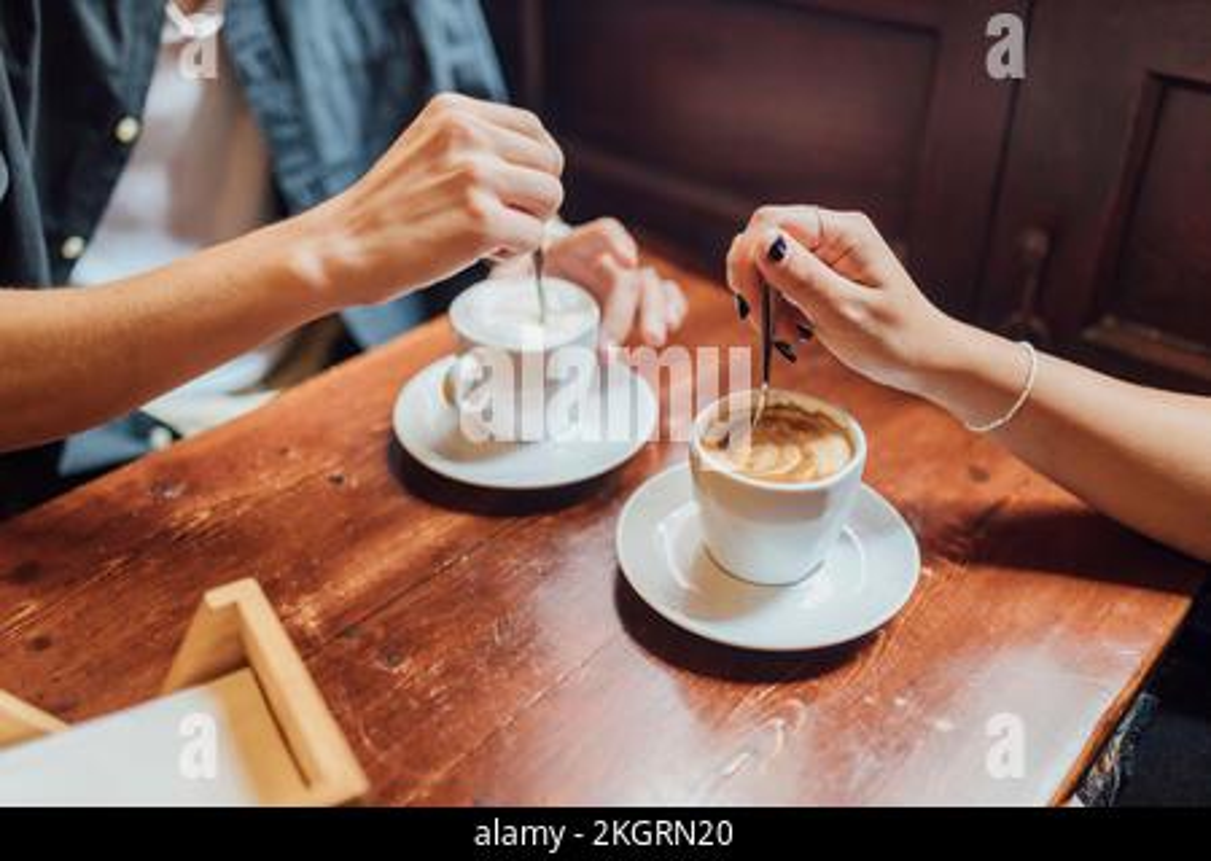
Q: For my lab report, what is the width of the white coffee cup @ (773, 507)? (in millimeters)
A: Probably around 91 mm.
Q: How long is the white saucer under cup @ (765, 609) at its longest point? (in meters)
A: That's around 0.146 m.
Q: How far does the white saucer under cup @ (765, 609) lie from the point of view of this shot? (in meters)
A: Somewhere near 0.831 m.
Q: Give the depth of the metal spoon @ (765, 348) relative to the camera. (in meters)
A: Close to 0.885 m.
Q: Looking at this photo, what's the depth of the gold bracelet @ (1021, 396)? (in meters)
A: Close to 0.886 m.
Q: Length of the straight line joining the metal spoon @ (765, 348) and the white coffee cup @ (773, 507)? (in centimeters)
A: Close to 11.5 cm.
